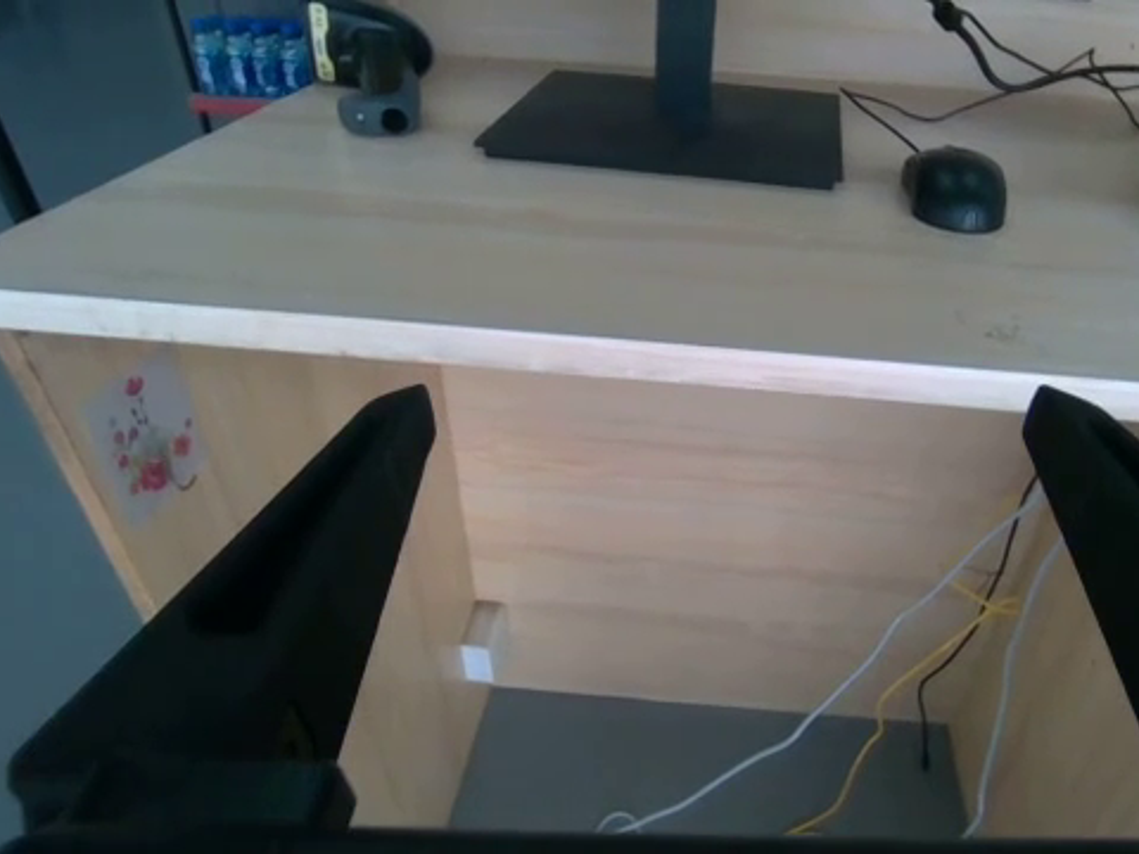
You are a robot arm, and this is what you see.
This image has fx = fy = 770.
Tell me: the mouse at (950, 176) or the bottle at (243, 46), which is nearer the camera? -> The mouse is the nearer one.
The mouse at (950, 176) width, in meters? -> Best guess: 0.052 meters.
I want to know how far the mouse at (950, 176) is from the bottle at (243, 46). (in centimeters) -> About 163.3 centimeters.
